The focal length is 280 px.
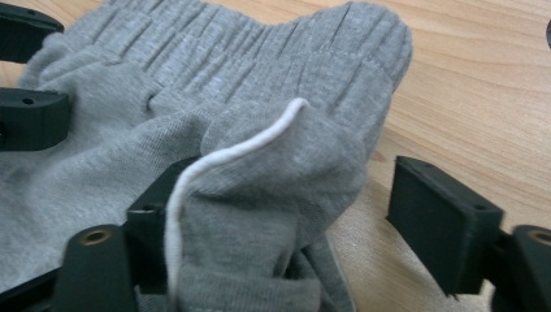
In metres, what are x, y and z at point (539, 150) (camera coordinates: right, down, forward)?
(0.111, -0.002, 0.117)

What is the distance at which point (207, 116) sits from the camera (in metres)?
0.091

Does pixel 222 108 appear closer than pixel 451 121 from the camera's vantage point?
Yes

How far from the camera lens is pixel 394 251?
0.110 m

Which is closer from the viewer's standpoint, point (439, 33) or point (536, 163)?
point (536, 163)

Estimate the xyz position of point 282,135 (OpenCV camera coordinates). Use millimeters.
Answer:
(2, -5, 73)

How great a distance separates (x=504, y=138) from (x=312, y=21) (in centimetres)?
9.7

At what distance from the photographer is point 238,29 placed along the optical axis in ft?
0.361

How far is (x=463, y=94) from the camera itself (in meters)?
0.130

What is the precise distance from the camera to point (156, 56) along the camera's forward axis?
107 millimetres

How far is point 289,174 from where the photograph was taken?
7.2cm

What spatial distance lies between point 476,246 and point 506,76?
0.351ft

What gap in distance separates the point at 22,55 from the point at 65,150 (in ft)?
0.152

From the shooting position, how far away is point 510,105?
125 mm

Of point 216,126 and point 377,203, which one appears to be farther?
point 377,203

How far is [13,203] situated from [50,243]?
0.94 inches

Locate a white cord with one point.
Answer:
(241, 147)

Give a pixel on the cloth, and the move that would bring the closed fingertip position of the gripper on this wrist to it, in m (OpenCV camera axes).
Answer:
[215,64], offset (-0.031, -0.040, -0.009)

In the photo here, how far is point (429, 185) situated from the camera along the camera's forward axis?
0.076 m
